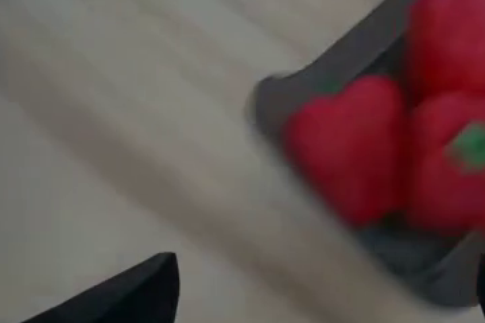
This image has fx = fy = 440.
[request] how far the red bell pepper at (481, 20) from gripper fingers
[cm] Just the number.
[reply] 16
